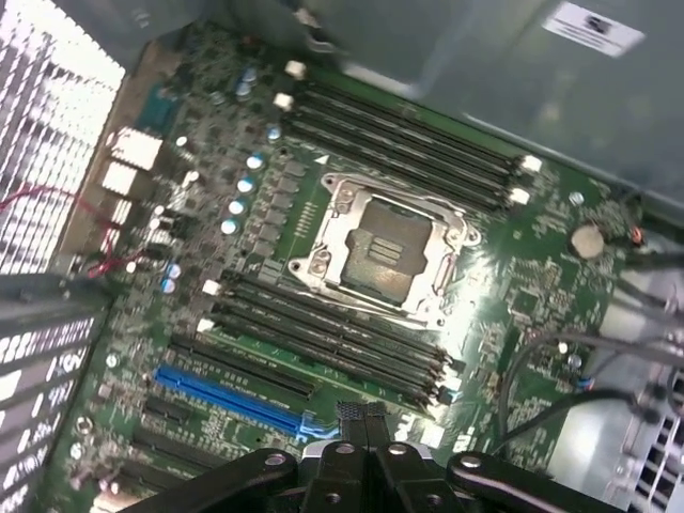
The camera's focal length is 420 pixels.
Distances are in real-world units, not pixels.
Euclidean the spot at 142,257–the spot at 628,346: 26.7 cm.
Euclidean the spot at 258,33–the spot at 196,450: 25.3 cm.
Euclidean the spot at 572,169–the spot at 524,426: 16.2 cm.
